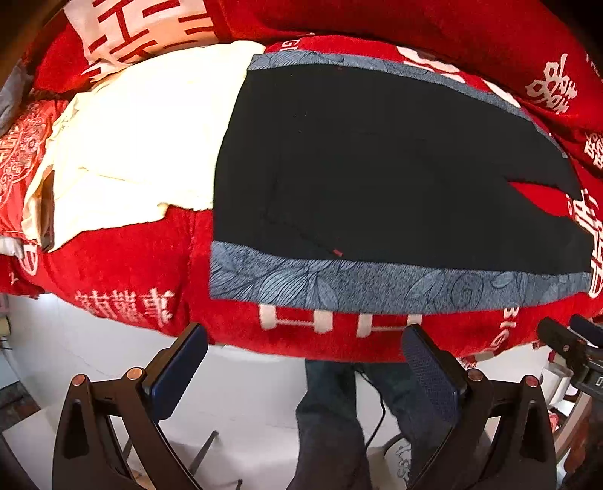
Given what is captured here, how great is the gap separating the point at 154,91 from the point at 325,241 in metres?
0.371

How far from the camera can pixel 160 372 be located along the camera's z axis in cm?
6.7

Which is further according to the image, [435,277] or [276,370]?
[276,370]

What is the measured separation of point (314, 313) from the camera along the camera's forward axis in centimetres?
24.2

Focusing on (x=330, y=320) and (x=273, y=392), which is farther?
(x=273, y=392)

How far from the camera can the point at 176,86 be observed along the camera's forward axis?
0.254 meters

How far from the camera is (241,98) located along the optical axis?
0.242 metres

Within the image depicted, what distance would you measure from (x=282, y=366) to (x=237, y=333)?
521 millimetres

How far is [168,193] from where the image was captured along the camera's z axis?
0.791 feet

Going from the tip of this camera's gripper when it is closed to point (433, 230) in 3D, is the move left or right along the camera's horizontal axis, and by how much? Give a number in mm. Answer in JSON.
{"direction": "right", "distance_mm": 134}

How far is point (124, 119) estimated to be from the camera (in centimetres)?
25.0

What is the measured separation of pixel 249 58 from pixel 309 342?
1.351 ft

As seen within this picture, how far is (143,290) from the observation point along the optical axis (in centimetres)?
25.4

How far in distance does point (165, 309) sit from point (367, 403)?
75.2 centimetres

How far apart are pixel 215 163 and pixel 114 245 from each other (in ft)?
0.597

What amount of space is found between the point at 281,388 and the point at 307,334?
59.4cm

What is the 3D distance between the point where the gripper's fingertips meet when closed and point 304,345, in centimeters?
14.8

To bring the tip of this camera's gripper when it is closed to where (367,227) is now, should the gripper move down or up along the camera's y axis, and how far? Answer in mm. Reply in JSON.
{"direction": "up", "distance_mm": 62}

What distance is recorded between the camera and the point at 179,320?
269mm

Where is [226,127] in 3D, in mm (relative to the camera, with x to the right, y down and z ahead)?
(-93, -160, 247)

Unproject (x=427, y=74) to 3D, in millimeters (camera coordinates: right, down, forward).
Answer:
(193, -279, 236)

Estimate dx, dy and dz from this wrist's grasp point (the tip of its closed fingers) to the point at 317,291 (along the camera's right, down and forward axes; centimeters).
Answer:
(1.6, -0.1, 9.2)

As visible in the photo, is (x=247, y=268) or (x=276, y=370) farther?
(x=276, y=370)

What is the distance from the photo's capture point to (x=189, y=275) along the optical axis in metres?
0.262

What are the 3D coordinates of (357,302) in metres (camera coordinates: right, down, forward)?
(0.055, 0.045, 0.221)
